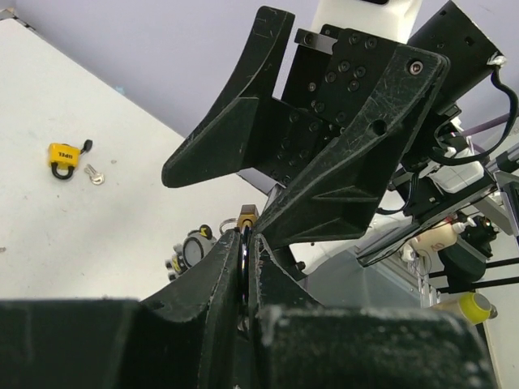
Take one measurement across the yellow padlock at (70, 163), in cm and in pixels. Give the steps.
Real span: about 5.4 cm
Endpoints: (69, 145), (71, 176)
Span in the image = sqrt((71 - 69)^2 + (176 - 145)^2) = 31 px
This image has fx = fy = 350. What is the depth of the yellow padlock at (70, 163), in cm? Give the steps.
Distance from the camera = focal length * real span / span in the image = 350 * 5.4 / 31 = 61.0 cm
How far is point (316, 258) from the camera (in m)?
0.574
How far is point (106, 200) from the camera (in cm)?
63.0
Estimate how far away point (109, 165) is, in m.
0.676
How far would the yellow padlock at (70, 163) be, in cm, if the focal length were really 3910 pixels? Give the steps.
Distance from the camera = focal length * real span / span in the image = 3910 * 5.4 / 31 = 681.1 cm
